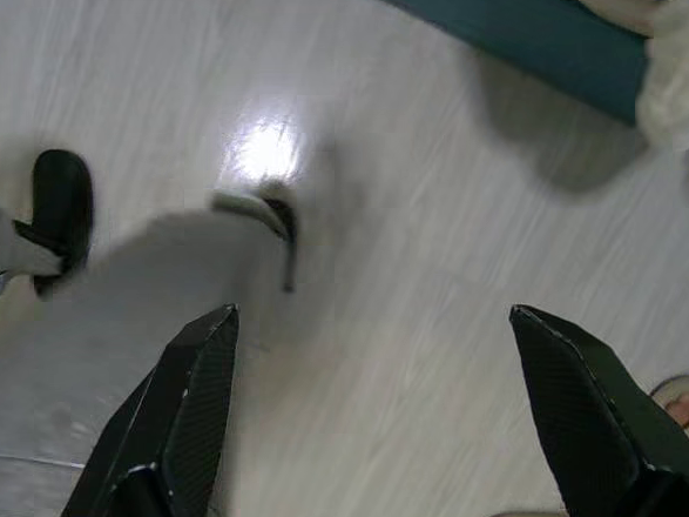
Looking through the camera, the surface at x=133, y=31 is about 54.4 centimeters away.
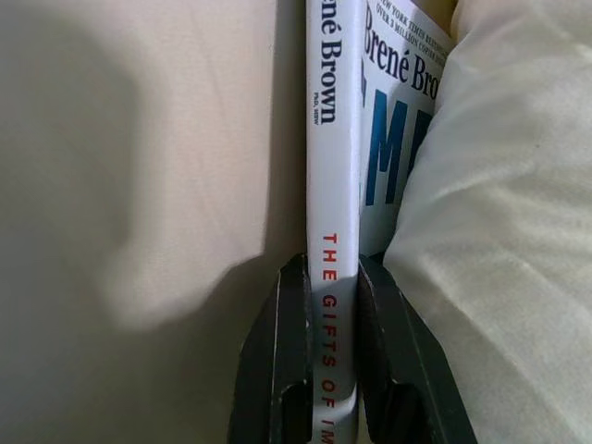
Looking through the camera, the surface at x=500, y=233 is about 9.3 centimeters away.
